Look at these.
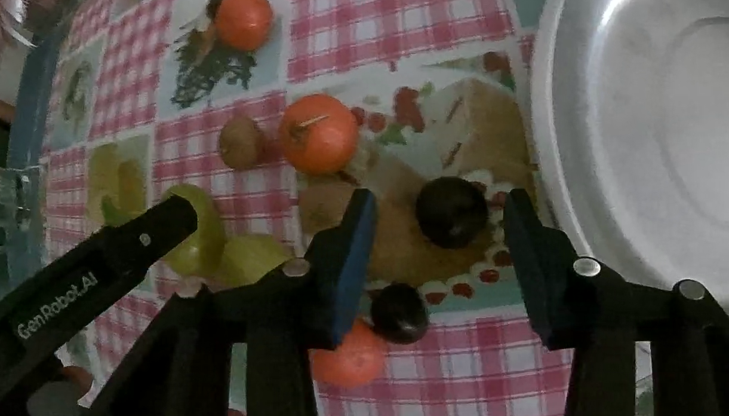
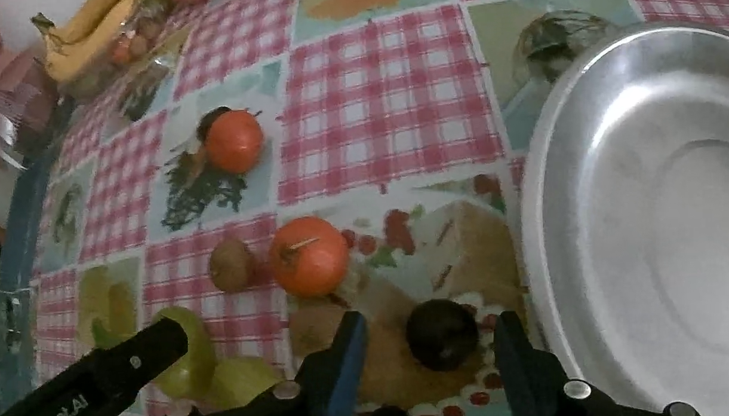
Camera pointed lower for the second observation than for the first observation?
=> No.
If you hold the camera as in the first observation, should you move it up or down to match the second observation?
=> Up.
